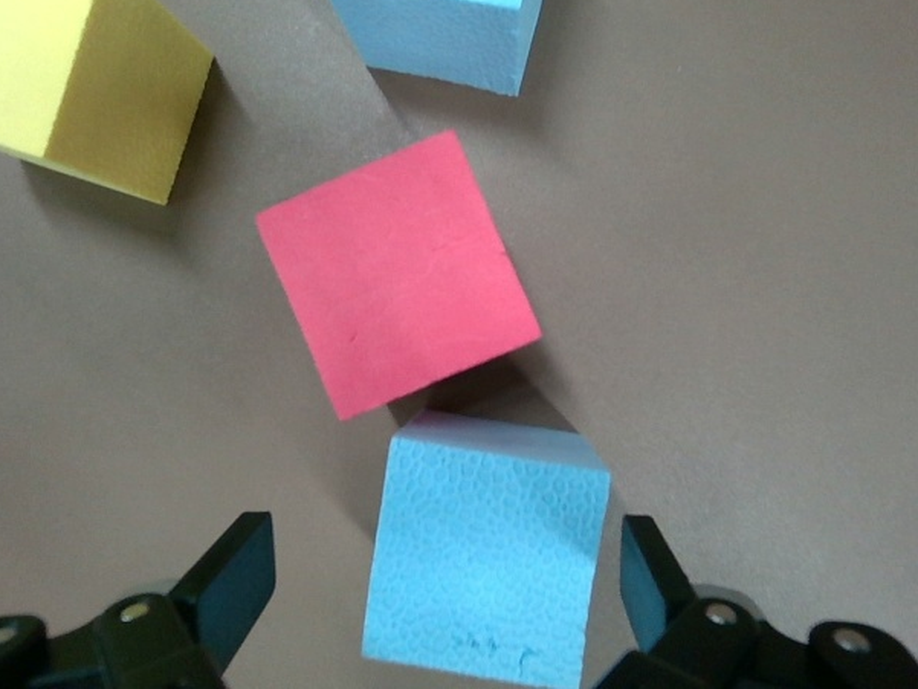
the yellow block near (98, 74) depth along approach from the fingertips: 0.8in
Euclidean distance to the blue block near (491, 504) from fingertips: 0.9in
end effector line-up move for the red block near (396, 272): 0.5in left / 3.0in up
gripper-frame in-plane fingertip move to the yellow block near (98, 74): 4.1in left / 5.4in up
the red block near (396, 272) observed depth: 6.2in
